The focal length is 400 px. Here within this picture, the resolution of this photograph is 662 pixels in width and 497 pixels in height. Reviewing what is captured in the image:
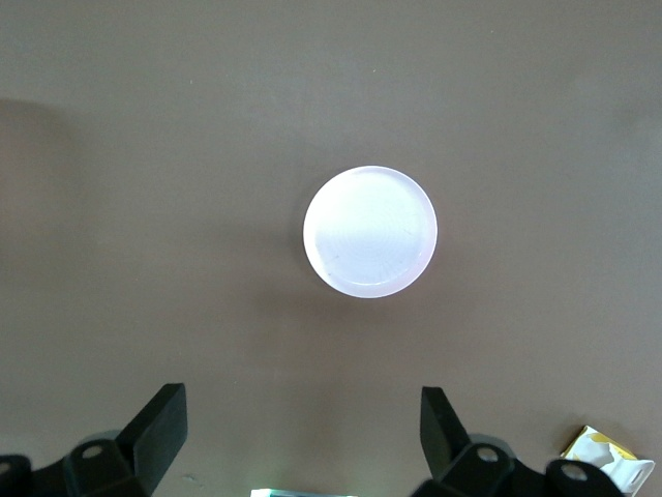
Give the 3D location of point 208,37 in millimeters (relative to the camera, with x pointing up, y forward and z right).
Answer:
(272, 509, -161)

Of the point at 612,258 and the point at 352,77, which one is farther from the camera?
the point at 612,258

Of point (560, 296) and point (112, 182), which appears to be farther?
point (560, 296)

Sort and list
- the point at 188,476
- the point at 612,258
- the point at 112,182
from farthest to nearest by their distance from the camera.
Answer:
1. the point at 188,476
2. the point at 612,258
3. the point at 112,182

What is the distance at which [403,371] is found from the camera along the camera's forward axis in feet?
2.026

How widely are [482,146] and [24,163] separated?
0.624 meters

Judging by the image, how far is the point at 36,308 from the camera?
1.914ft

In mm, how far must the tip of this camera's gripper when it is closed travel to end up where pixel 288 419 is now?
517

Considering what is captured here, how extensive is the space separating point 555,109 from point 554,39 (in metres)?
0.087

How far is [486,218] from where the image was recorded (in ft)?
1.861

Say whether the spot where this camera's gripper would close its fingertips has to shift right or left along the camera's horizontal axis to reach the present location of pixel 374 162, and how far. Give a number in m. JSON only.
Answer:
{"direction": "right", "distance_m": 0.067}

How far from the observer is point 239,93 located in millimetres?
525

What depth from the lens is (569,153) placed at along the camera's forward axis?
550 mm

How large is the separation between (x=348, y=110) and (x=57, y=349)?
1.820 feet

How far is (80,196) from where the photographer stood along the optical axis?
1.803 ft

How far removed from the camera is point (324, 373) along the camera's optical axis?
2.021 ft

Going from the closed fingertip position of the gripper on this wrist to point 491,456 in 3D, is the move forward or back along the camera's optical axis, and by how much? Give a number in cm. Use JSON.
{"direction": "back", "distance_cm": 6.1}

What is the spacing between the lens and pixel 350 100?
20.86 inches

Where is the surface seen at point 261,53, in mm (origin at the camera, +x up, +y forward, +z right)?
(255, 515, -94)

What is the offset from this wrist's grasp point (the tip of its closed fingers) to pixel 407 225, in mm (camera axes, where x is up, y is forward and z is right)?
(95, 399, 114)

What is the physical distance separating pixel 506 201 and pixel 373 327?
10.36 inches

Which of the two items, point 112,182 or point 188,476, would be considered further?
point 188,476

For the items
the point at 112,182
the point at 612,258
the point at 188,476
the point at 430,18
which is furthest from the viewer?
the point at 188,476

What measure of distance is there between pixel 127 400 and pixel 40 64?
48.9 centimetres

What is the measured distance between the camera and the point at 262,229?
1.853 ft

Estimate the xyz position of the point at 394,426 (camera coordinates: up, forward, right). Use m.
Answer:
(-0.282, 0.639, 0.098)
